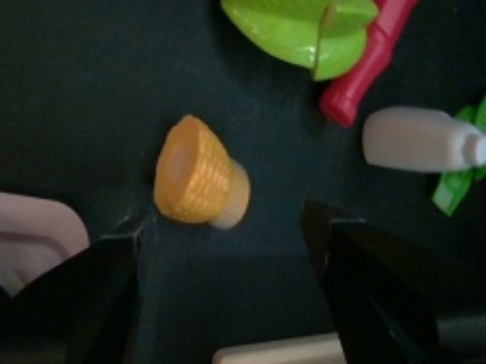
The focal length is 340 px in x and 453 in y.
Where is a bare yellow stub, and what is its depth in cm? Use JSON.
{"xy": [198, 180], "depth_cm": 15.1}
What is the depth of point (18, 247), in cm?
15.8
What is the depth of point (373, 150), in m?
0.223
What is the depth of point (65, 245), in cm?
16.0
